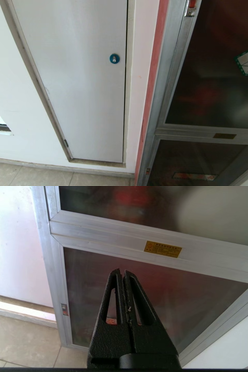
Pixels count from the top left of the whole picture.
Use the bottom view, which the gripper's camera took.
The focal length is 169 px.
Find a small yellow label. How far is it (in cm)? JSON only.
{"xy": [162, 249], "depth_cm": 40.8}
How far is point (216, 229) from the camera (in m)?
0.356
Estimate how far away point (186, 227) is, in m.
0.367
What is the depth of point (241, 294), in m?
0.449
